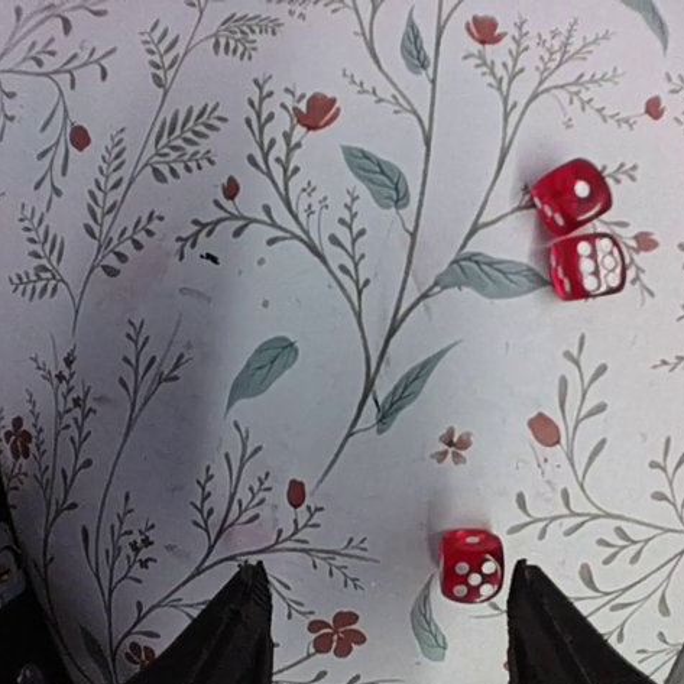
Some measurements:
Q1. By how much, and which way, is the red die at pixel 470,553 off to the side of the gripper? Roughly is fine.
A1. Should be 2 centimetres to the right.

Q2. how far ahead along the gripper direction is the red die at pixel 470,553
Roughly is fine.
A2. 2 centimetres ahead.

